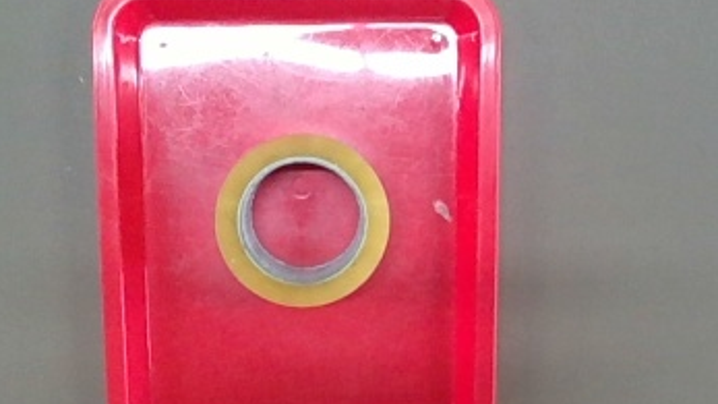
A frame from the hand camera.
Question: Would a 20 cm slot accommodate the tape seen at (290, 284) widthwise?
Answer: Yes.

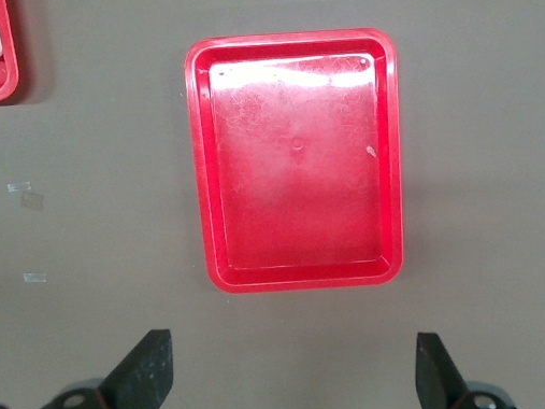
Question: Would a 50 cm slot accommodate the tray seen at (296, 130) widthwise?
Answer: Yes.

